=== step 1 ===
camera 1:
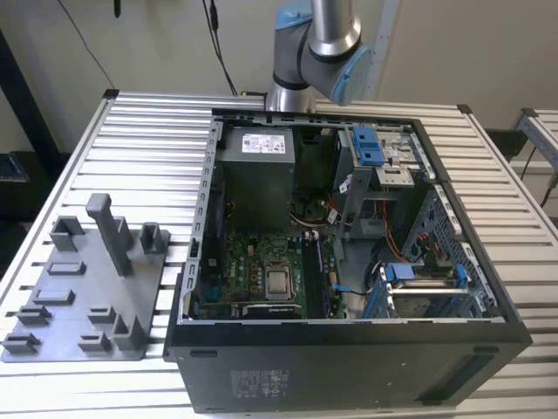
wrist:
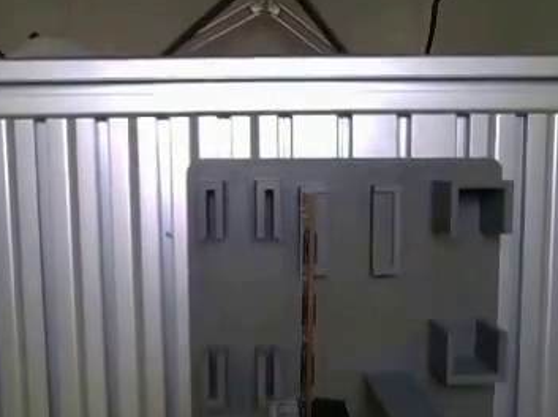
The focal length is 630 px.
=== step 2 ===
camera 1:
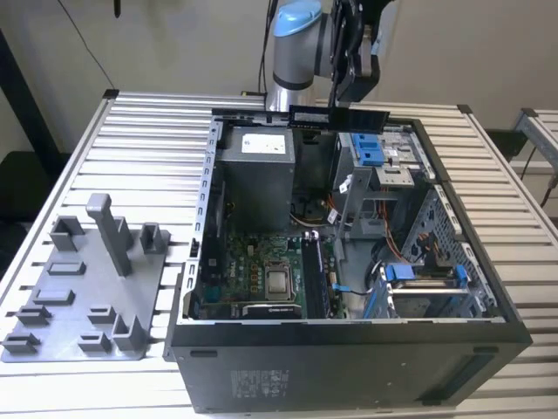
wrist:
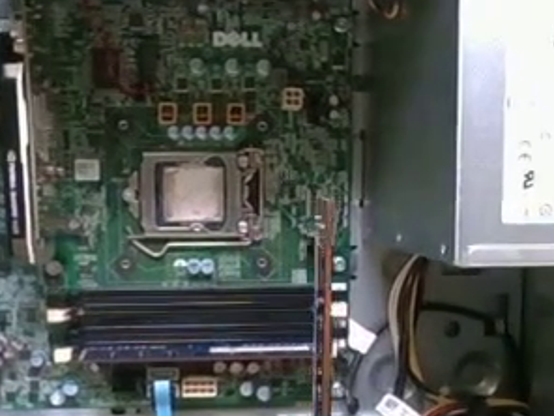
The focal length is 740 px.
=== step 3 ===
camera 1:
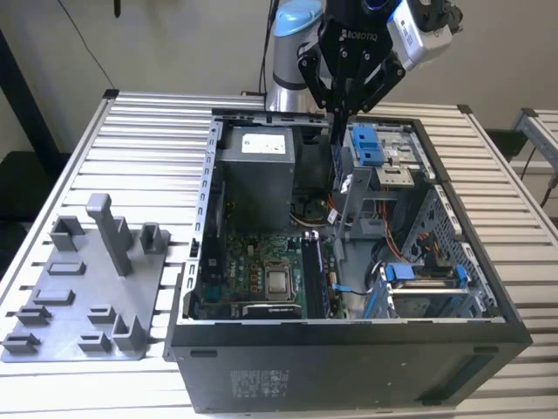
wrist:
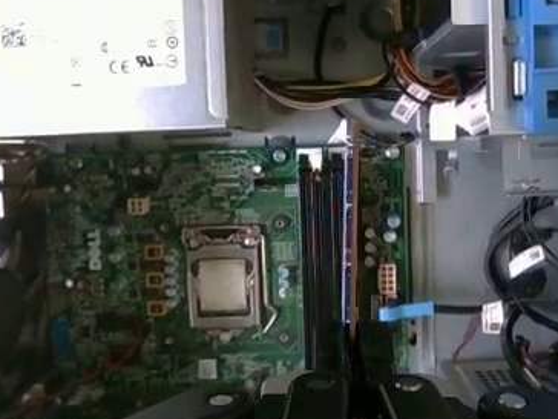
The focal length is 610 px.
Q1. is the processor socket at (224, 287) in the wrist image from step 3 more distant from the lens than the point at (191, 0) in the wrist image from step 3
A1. yes

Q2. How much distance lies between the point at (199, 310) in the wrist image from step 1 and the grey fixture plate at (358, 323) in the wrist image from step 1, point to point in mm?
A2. Roughly 105 mm in a straight line.

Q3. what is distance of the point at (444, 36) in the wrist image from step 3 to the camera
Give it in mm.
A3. Estimated at 260 mm.

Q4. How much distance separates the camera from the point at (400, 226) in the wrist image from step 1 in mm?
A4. Around 413 mm.

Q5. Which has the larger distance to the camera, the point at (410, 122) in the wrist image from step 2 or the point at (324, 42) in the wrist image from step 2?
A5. It would be the point at (324, 42) in the wrist image from step 2.

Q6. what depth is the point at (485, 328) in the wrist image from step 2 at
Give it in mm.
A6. 439 mm.

